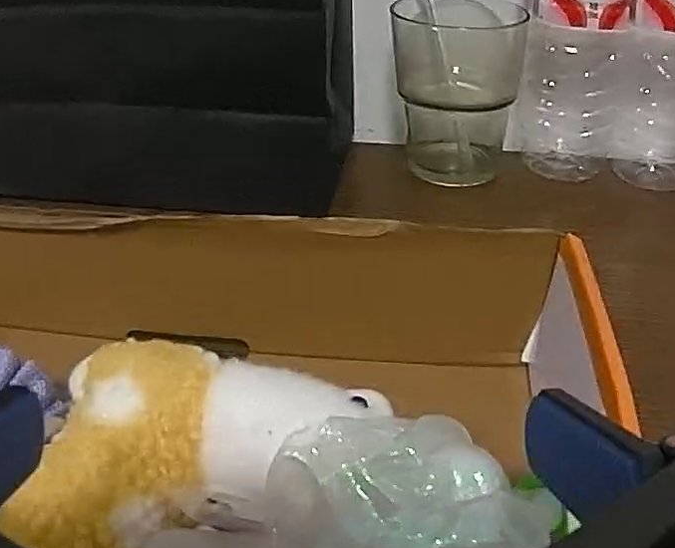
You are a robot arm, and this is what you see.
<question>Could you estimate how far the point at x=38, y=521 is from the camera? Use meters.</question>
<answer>Around 0.200 meters.</answer>
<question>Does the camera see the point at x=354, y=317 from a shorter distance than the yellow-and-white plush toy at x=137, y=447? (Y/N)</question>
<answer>N.</answer>
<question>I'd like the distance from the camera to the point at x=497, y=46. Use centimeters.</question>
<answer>Around 41.2 centimeters.</answer>
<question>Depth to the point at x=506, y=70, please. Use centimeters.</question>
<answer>Around 42.6 centimeters.</answer>
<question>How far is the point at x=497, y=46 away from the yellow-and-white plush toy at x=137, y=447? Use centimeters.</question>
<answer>Around 30.8 centimeters.</answer>
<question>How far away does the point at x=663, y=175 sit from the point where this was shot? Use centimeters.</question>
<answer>Around 47.1 centimeters.</answer>
